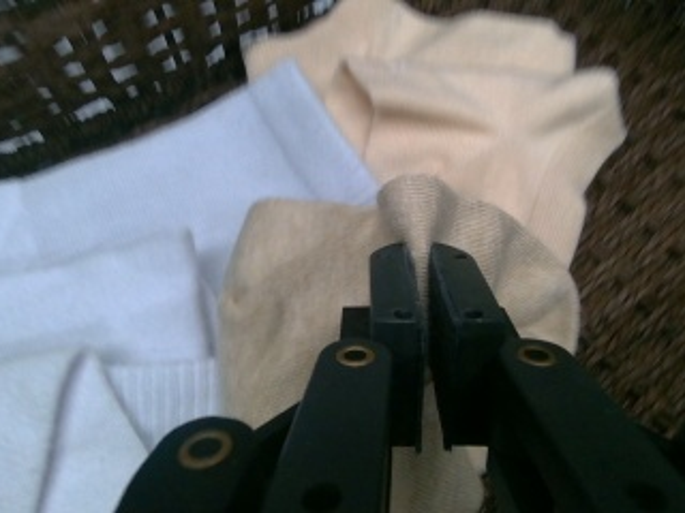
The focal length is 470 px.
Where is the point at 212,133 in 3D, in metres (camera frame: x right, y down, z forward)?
(-0.044, -0.042, 0.162)

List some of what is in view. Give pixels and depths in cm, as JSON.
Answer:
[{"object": "beige sock", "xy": [302, 266], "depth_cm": 10.8}, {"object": "paler cream sock", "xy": [472, 97], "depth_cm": 15.2}]

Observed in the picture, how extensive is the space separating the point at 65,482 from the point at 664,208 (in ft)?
0.660

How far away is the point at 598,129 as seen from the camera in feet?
0.504

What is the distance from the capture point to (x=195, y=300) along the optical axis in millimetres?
129

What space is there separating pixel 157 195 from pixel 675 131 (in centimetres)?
19.4

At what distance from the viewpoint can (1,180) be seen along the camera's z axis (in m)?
0.162

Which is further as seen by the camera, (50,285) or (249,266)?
(50,285)

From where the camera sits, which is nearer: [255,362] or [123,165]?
[255,362]

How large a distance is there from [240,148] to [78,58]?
55 millimetres

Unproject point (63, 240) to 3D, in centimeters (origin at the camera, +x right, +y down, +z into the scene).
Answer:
(-8.6, -0.5, 14.7)

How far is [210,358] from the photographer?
12.5 cm

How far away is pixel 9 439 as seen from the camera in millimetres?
108

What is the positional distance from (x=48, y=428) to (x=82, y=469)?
12mm

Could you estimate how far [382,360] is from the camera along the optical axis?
0.231ft

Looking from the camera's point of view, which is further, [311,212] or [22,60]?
[22,60]

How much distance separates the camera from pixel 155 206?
15.3cm

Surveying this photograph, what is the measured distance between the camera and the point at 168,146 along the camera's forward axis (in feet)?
0.526
